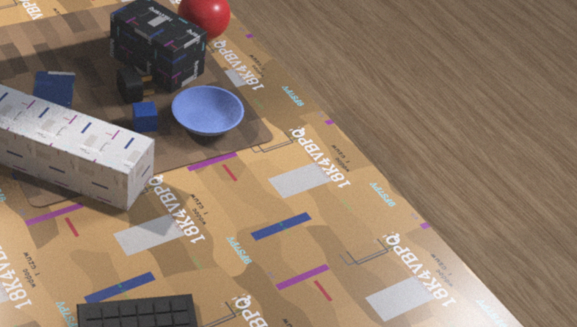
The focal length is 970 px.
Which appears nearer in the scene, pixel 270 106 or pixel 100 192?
pixel 100 192

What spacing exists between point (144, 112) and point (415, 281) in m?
0.424

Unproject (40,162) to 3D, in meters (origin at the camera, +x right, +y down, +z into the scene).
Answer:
(-0.310, -0.002, 1.203)

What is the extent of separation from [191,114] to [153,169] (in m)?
0.132

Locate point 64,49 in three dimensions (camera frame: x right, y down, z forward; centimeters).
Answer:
(-33.0, -16.7, 141.9)

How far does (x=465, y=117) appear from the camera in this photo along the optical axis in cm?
252.7

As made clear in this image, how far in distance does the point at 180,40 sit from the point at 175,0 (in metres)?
0.227

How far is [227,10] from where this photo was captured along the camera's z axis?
144.7 cm

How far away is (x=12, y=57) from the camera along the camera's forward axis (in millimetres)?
1391

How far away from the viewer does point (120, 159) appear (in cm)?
117.4

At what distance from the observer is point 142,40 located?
1.356 meters

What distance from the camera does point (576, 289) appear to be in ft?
7.011

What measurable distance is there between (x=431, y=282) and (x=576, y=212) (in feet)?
4.083

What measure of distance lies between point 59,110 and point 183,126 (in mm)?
168

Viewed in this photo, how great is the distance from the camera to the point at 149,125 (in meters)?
1.305

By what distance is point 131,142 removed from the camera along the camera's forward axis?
1199 millimetres

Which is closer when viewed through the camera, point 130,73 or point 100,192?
point 100,192

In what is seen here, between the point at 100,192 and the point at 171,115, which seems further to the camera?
the point at 171,115

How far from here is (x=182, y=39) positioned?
134.8 centimetres

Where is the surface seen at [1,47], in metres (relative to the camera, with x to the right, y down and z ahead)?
(-0.417, -0.169, 1.404)

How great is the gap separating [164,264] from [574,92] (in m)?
1.811
